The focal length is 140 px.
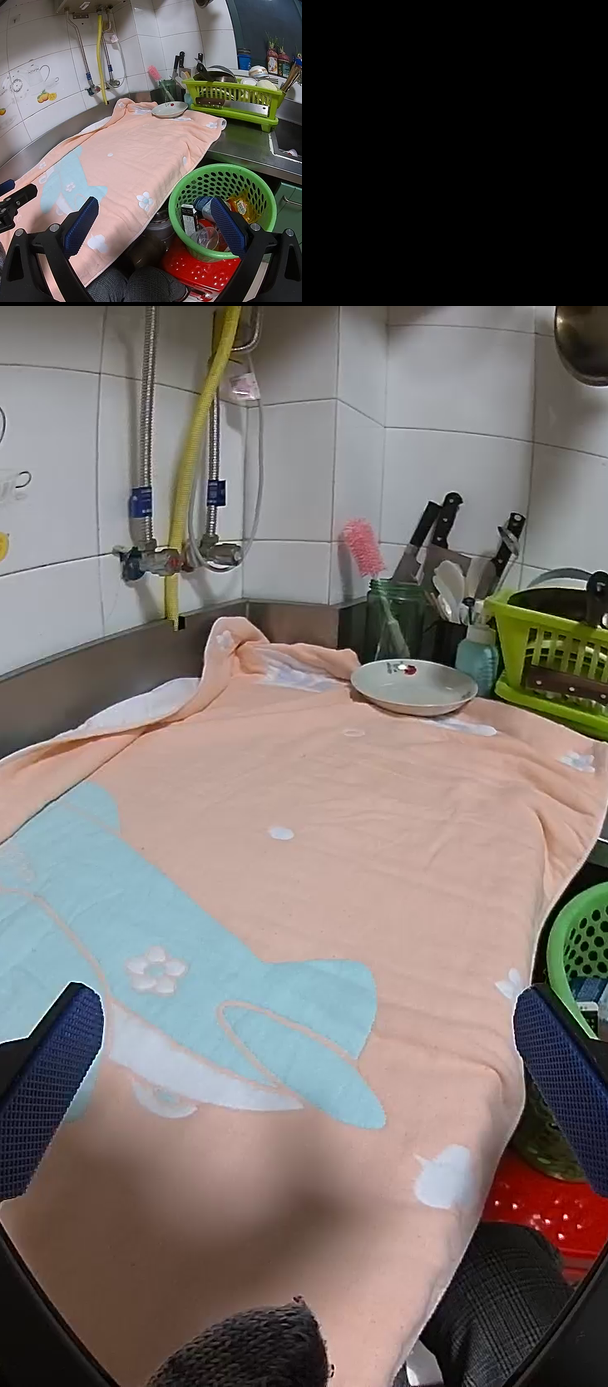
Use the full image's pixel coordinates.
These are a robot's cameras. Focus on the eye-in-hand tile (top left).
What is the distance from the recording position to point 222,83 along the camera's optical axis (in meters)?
0.44

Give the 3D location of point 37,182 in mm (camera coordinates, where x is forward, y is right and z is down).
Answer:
(403, -429, 112)

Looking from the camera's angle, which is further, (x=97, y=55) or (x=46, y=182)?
(x=97, y=55)

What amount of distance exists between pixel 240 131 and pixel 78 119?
0.72m

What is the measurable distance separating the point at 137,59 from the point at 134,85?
0.18 metres

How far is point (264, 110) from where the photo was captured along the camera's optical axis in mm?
383

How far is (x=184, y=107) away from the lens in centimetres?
66.8

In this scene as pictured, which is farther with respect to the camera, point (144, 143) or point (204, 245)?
point (144, 143)

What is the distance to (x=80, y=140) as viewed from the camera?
1.965 feet

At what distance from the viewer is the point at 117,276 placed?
0.26 m

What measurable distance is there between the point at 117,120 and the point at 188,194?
547 mm

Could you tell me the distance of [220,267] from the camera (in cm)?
31.0

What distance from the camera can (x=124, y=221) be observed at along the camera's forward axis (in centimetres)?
25.4

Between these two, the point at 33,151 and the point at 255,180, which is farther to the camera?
the point at 33,151

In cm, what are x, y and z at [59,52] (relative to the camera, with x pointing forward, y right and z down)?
(45.2, -43.6, -47.5)

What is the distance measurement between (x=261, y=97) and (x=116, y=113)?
693 millimetres

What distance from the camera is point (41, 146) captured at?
1.643 feet
